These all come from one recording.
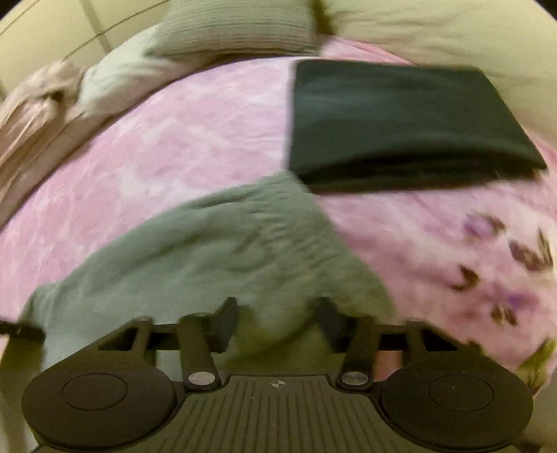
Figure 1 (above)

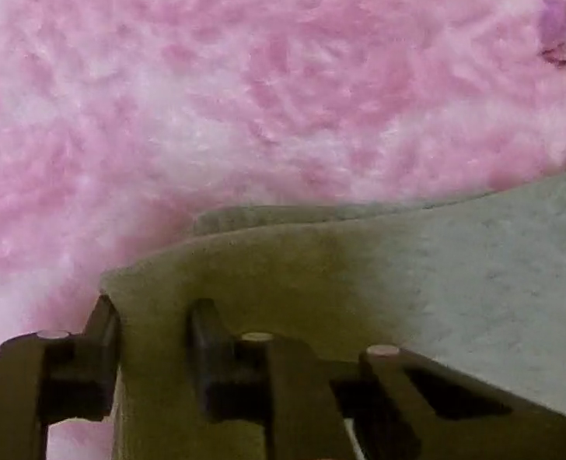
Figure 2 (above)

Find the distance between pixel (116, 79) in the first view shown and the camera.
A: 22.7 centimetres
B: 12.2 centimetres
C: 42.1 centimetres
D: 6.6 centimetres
C
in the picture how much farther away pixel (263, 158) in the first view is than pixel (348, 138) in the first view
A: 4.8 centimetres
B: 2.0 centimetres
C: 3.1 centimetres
A
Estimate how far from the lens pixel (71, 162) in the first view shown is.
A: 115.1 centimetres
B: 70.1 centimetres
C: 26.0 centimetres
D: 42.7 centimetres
D
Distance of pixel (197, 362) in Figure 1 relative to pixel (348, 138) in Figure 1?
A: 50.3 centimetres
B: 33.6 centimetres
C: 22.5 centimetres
C
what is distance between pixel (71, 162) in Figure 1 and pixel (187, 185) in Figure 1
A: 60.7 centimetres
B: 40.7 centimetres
B
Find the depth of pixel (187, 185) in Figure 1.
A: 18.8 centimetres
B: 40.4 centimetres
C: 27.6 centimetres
C
